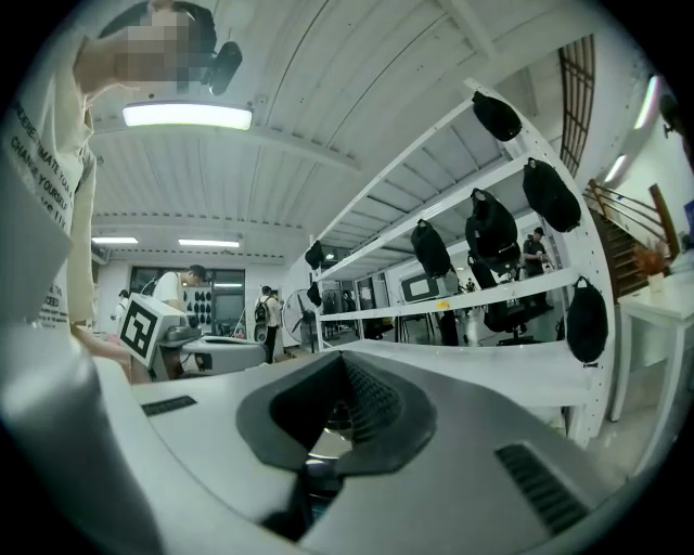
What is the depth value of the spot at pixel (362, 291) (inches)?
The depth is 252.5 inches.
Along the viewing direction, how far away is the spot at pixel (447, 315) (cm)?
About 193.3 centimetres.
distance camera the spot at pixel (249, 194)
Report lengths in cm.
221.0 centimetres.
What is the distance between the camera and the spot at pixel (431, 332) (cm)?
It's 294.2 centimetres away.
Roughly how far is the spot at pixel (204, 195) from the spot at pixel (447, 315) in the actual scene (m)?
roughly 3.950 metres
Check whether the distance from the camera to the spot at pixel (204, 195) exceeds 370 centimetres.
no
